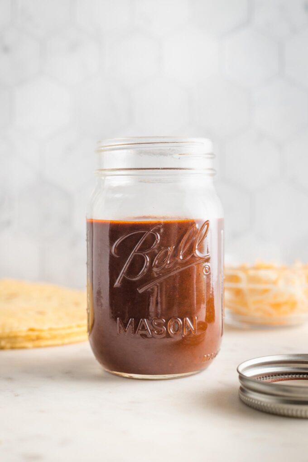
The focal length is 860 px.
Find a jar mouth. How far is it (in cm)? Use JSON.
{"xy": [155, 154], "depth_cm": 49.0}
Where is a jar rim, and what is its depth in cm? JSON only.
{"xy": [156, 143], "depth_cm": 48.7}
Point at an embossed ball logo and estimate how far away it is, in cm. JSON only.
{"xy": [162, 255], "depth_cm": 47.9}
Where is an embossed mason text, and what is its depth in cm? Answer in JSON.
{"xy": [158, 327], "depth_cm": 47.9}
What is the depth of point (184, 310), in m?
0.48
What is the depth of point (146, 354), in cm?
48.1
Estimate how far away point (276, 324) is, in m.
0.63
